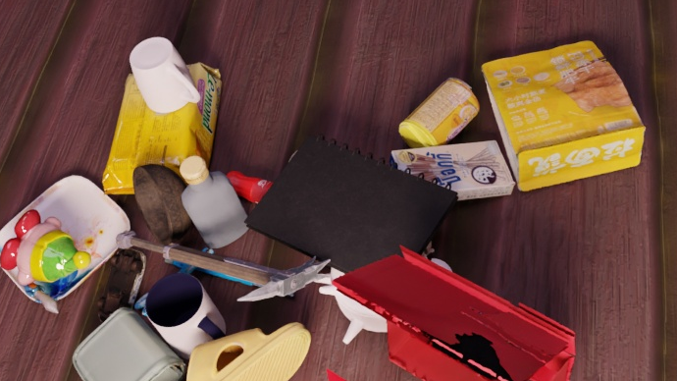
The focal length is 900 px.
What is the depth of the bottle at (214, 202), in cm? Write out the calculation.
Opposite edges: (184, 159), (235, 241)
Actual size ≈ 13.2 cm
Apparent size = √((235 - 184)² + (241 - 159)²) = 97 px
Depth = focal length · actual size / apparent size = 900 · 13.2 / 97 = 122.5 cm
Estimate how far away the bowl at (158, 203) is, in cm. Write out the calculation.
Opposite edges: (154, 163), (167, 243)
Actual size ≈ 11.6 cm
Apparent size = √((167 - 154)² + (243 - 163)²) = 81 px
Depth = focal length · actual size / apparent size = 900 · 11.6 / 81 = 128.9 cm
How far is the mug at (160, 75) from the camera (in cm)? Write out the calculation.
Opposite edges: (145, 39), (177, 110)
Actual size ≈ 11.7 cm
Apparent size = √((177 - 145)² + (110 - 39)²) = 78 px
Depth = focal length · actual size / apparent size = 900 · 11.7 / 78 = 135.0 cm
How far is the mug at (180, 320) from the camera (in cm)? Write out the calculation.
Opposite edges: (160, 279), (202, 343)
Actual size ≈ 10.0 cm
Apparent size = √((202 - 160)² + (343 - 279)²) = 77 px
Depth = focal length · actual size / apparent size = 900 · 10.0 / 77 = 116.9 cm
